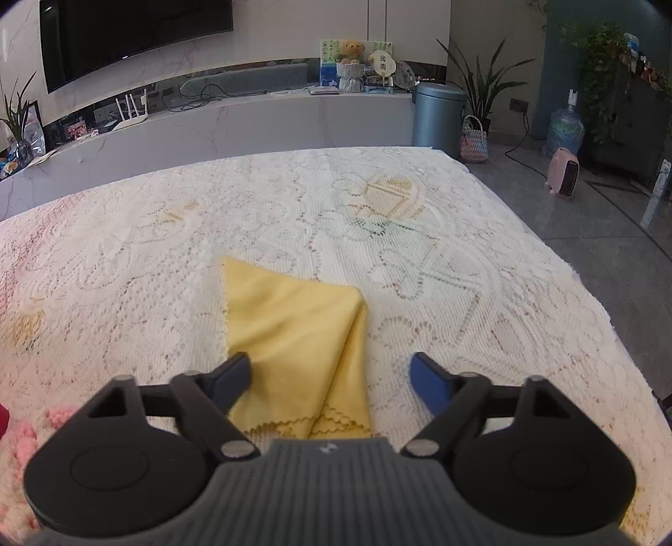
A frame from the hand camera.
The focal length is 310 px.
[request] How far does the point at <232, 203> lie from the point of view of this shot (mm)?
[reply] Approx. 271 mm
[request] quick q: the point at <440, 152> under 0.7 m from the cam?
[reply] Yes
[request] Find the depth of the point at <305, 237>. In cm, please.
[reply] Approx. 22.9 cm
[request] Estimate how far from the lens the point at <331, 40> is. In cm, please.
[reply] Approx. 124.3 cm
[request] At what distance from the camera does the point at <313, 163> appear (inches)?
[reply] Approx. 13.1 in
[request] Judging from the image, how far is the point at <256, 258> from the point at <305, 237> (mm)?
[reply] Approx. 40 mm
